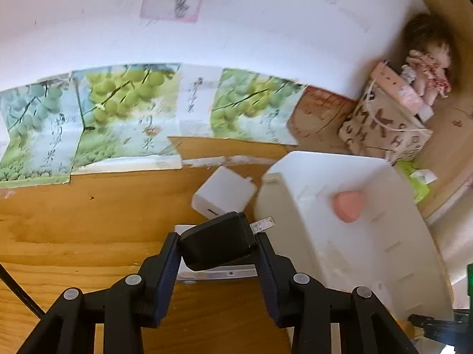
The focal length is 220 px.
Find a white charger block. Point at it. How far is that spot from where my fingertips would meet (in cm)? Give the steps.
Where the fingertips would meet: pixel (215, 239), depth: about 13.1 cm
White charger block: pixel (225, 191), depth: about 23.9 cm
Forward = object depth - fingertip depth = 23.9 - 13.1 = 10.8 cm
Right of the fingertips: about 1.1 cm
Down from the fingertips: about -2.5 cm
Straight-line distance = sqrt(forward^2 + right^2 + down^2) = sqrt(10.8^2 + 1.1^2 + (-2.5)^2) = 11.1 cm
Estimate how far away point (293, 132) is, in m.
0.398
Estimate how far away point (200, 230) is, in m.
0.109
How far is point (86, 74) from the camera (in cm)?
22.9
